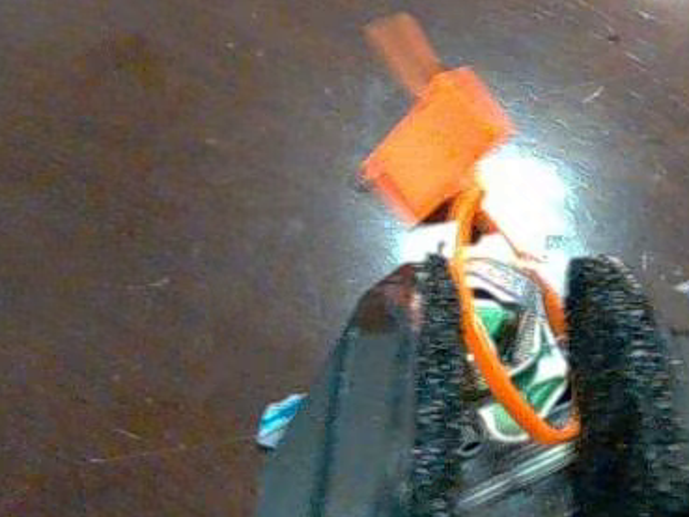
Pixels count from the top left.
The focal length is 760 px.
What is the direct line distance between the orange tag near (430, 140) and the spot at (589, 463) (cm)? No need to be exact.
7 centimeters
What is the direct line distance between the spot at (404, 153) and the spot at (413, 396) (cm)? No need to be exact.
6 centimeters
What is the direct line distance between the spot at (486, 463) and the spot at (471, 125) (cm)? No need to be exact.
6 centimeters
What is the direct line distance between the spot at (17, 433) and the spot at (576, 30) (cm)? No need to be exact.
12 centimeters
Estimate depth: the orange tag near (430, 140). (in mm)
134 millimeters
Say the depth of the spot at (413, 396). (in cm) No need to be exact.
8 centimeters
